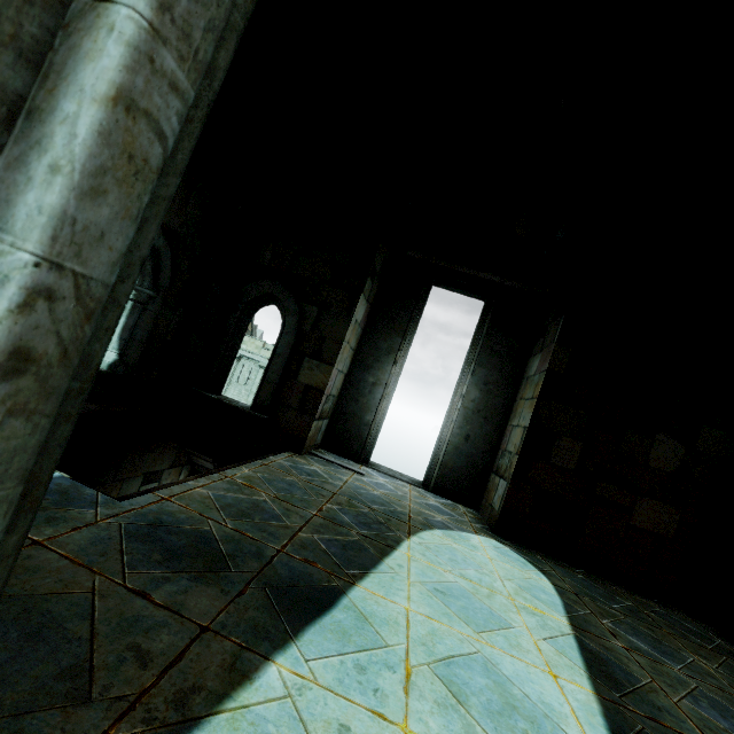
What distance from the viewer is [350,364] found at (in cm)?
702

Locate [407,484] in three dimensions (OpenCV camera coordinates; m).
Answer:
(0.73, 2.12, 6.61)

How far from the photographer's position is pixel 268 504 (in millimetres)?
3328

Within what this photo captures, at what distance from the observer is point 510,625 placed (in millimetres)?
2709

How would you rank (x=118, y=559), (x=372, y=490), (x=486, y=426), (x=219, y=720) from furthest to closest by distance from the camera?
(x=486, y=426)
(x=372, y=490)
(x=118, y=559)
(x=219, y=720)

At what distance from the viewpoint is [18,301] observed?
48cm

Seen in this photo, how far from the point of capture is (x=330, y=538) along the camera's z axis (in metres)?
3.08

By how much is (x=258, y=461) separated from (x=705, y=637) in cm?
551

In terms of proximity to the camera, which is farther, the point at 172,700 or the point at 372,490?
the point at 372,490

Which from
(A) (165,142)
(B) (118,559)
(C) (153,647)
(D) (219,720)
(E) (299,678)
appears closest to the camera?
(A) (165,142)

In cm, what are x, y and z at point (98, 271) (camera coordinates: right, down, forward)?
(-42, -15, 57)

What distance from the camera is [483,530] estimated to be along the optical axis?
528cm

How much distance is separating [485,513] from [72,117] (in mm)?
6592

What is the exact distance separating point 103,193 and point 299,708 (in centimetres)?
180

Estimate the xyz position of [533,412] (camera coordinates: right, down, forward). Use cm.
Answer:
(248, 67, 545)

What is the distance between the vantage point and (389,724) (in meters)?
1.49

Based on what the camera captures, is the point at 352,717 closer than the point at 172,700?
No

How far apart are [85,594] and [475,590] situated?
2777 millimetres

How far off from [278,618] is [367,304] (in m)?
5.41

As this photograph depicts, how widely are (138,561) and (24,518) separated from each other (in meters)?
1.52

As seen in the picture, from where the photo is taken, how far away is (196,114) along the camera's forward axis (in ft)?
2.47

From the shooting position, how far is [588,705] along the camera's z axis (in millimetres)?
2092

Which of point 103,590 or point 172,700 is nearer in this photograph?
point 172,700
